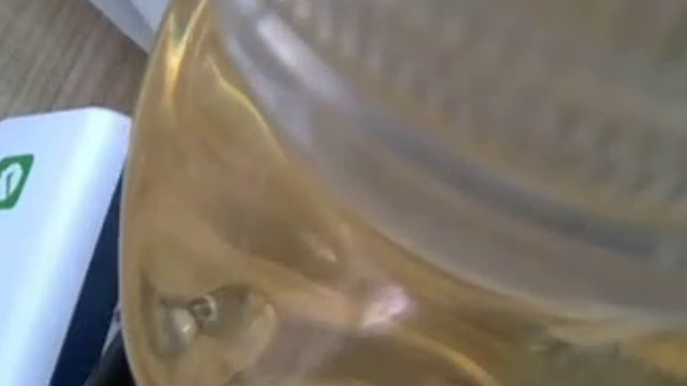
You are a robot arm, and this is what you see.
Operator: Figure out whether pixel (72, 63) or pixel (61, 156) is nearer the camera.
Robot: Between pixel (61, 156) and pixel (72, 63), the one that comes first in depth is pixel (61, 156).
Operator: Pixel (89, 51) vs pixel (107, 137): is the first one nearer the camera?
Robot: No
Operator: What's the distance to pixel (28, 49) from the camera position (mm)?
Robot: Pixel (28, 49) has a depth from the camera of 241 mm.
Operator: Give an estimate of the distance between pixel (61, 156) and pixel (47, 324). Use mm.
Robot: Taking depth into account, pixel (61, 156) and pixel (47, 324) are 50 mm apart.
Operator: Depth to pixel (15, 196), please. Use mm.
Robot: The z-distance from the camera to pixel (15, 196) is 200 mm.
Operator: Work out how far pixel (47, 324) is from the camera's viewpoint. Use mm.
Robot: Pixel (47, 324) sits 177 mm from the camera.
